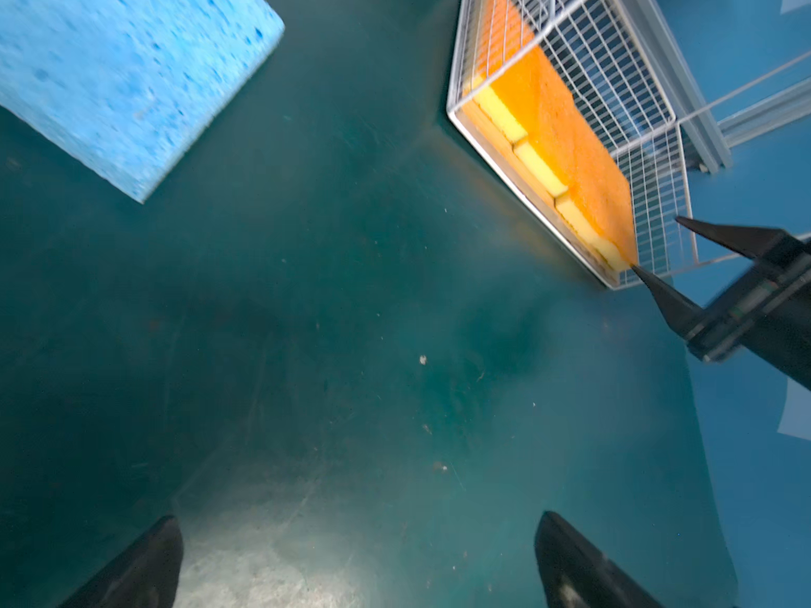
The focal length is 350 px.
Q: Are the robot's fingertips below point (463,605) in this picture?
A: no
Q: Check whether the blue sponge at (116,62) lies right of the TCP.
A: no
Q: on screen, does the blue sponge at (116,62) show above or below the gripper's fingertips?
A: above
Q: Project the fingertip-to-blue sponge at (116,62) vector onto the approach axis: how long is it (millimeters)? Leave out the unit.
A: 95
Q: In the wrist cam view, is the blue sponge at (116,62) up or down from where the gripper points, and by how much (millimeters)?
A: 106 up
